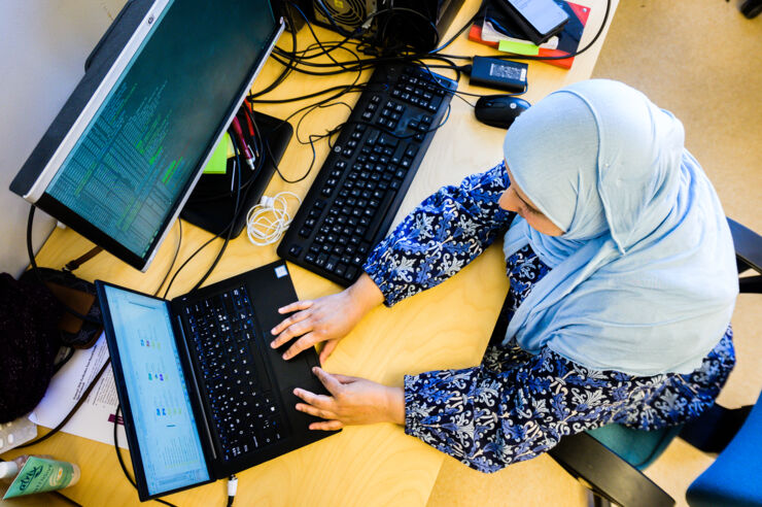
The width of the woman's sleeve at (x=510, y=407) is 6 in.
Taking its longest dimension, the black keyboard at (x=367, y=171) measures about 17 in.
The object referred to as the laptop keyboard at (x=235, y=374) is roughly 10 in long.
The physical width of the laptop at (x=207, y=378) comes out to 13 in.
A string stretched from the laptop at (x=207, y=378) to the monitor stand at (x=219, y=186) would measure 14 in.
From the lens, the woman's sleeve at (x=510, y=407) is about 36 in away.
